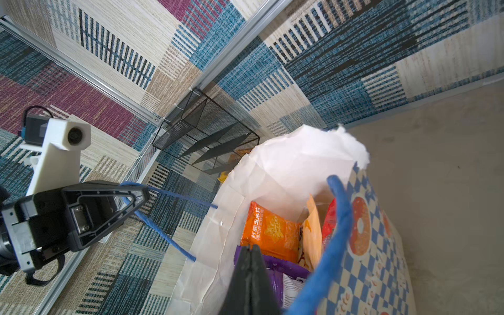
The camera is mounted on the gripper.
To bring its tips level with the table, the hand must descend 36.6 cm.
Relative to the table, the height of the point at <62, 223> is 44.4 cm.
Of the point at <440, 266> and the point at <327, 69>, the point at <327, 69> is higher.
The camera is 44.1 cm above the table.
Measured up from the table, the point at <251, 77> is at 26.8 cm.
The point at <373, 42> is 17.4 cm above the table.
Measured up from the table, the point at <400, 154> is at 0.0 cm.
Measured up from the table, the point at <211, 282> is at 24.9 cm.
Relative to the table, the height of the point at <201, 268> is 26.2 cm.
